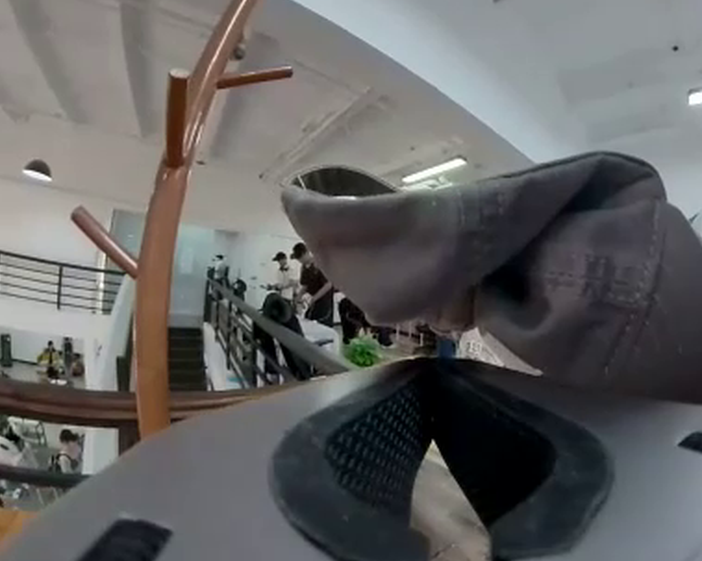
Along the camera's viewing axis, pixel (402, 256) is 3 inches out.
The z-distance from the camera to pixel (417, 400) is 4 inches.
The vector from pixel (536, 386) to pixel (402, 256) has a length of 2 inches.
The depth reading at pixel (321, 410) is 3 inches.
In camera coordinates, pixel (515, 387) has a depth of 3 inches.
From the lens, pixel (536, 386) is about 3 inches away.
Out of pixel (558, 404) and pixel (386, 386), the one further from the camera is pixel (386, 386).
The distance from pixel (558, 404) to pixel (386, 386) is 2 inches.
